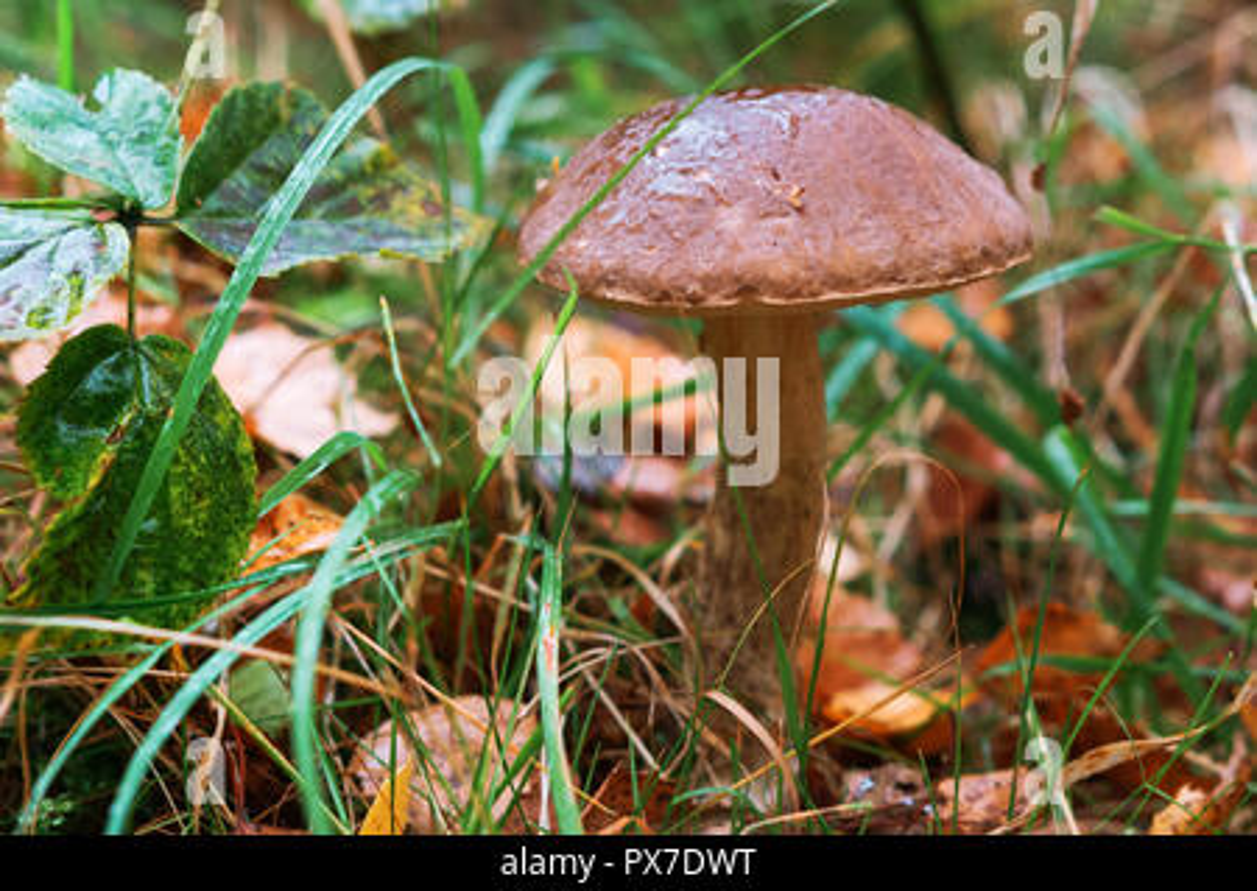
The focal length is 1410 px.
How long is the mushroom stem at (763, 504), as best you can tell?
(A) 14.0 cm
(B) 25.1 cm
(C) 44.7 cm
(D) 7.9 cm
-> (D) 7.9 cm
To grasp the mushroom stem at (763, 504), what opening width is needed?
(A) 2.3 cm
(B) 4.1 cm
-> (A) 2.3 cm
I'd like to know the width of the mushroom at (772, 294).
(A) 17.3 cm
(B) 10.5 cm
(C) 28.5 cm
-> (B) 10.5 cm
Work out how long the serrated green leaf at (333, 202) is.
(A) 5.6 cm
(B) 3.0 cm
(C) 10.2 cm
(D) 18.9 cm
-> (A) 5.6 cm
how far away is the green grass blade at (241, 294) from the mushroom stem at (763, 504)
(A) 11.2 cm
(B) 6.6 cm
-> (A) 11.2 cm
